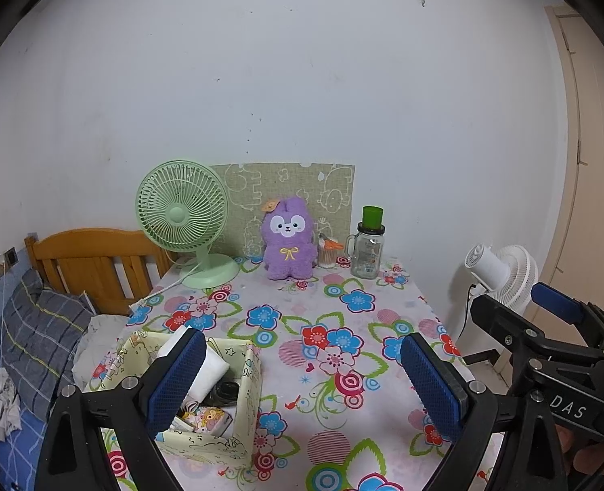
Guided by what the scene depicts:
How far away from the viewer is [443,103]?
1.933ft

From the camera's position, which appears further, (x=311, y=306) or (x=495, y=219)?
(x=495, y=219)

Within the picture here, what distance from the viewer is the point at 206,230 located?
518 mm

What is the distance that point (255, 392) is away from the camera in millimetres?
283

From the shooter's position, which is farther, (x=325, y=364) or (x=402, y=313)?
(x=402, y=313)

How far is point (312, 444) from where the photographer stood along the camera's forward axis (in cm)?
25.1

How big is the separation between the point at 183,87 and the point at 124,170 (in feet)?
1.072

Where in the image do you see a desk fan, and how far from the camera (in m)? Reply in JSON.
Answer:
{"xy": [186, 222], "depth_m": 0.486}

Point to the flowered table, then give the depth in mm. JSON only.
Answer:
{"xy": [339, 383], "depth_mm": 347}

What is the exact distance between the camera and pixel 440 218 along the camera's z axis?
74.1 centimetres

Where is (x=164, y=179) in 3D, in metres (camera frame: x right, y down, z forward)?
(-0.282, -0.141, 0.446)

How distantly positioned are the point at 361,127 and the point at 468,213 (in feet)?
1.586

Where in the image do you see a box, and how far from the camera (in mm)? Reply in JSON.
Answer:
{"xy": [242, 444], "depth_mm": 188}

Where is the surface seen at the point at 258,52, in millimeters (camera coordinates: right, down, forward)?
(-120, -541, 529)

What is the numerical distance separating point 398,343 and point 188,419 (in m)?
0.388

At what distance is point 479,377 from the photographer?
3.330 ft

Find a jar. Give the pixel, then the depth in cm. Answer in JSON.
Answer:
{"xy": [368, 246], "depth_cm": 62.0}

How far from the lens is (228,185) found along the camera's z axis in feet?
2.251

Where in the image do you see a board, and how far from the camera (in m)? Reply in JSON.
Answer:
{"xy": [287, 189], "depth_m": 0.701}

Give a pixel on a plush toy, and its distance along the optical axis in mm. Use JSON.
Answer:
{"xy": [289, 240], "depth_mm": 632}

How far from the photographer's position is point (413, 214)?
73.6cm

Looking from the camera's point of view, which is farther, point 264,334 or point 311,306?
point 311,306

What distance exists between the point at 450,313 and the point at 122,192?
1.354 metres
